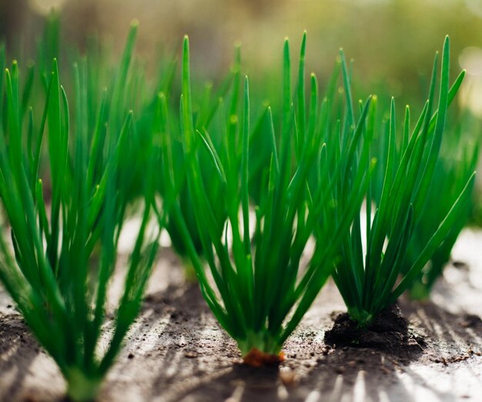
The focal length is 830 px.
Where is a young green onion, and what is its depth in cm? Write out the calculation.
Pixel: (280, 219)
Opposite edges: (262, 362), (287, 41)
Size in the image = sqrt((287 - 262)^2 + (362 - 41)^2) = 322 px
Physical size: about 23.0 cm
Distance from the camera = focal length * physical size / size in the image = 830 * 23.0 / 322 = 59.3 cm
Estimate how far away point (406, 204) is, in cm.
62.5
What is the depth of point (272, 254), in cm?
58.4
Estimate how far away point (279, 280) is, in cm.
59.5
